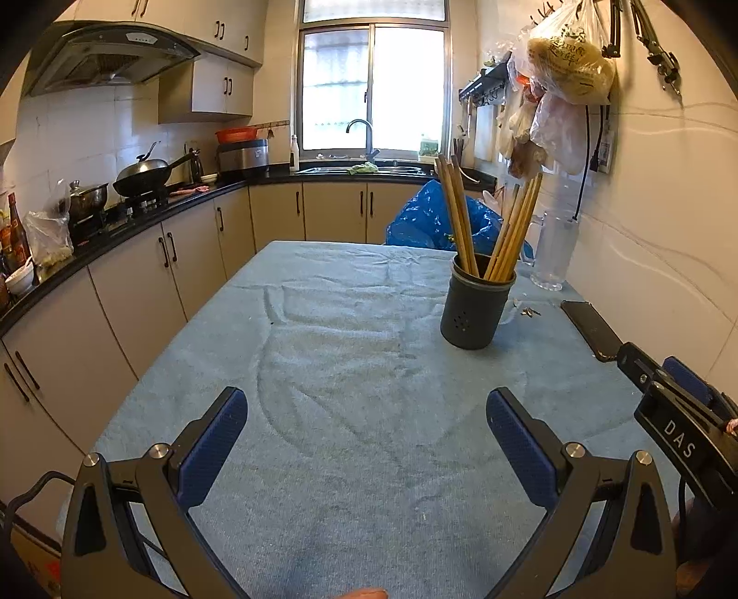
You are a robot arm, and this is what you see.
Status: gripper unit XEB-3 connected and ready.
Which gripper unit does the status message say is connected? Unit XEB-3
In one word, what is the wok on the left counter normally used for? Cooking
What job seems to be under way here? No clear task is under way yet, though the gripper is held open over the table.
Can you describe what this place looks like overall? This is a kitchen with pale cabinets, dark countertops and a bright window at the far end. A table covered with a blue cloth fills the foreground, with some items along its right side. Bags hang on the right wall, and the black and blue jaws of a gripper show at the bottom.
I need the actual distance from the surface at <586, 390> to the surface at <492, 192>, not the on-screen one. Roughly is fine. About 136 cm
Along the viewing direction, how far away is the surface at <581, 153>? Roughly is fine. About 52 cm
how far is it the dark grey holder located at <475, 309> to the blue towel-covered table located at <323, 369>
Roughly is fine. About 18 cm
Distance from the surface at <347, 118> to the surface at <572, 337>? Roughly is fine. About 210 cm
